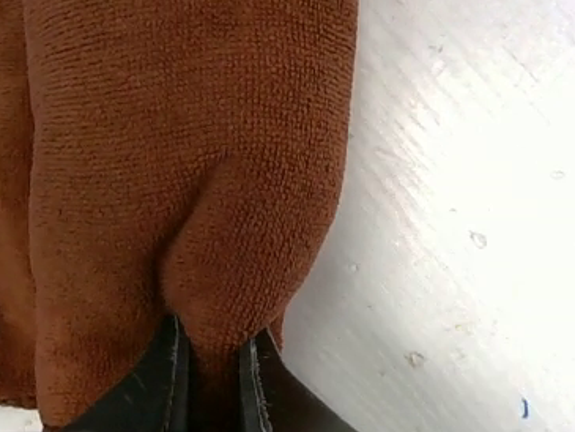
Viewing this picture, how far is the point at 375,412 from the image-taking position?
0.556ft

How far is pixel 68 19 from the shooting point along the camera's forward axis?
0.448 ft

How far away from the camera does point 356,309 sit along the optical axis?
17.0 cm

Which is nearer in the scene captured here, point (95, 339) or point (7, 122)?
point (95, 339)

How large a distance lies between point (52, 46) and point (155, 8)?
0.026 m

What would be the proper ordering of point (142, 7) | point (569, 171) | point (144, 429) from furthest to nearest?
point (569, 171) → point (142, 7) → point (144, 429)

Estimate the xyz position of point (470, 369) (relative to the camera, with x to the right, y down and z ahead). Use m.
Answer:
(0.048, 0.041, 0.167)

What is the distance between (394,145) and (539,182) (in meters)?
0.037

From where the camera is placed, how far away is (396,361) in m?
0.169

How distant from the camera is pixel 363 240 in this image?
0.169 meters

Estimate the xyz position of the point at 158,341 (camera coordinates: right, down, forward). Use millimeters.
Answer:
(-26, 25, 120)

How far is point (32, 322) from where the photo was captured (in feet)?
0.566

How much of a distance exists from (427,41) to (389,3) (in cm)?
1.4

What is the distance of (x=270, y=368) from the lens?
4.23 inches

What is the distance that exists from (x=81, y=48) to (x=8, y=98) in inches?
1.84

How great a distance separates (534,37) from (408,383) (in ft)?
0.310

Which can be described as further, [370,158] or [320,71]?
[370,158]

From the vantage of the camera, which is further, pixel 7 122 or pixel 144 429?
pixel 7 122

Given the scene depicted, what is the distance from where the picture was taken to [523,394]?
0.546ft

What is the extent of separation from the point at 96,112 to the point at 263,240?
0.154 feet

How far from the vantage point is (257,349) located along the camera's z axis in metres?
0.117

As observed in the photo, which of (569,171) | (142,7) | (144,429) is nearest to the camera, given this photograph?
(144,429)

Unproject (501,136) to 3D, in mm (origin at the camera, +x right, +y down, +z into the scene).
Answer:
(54, -20, 166)
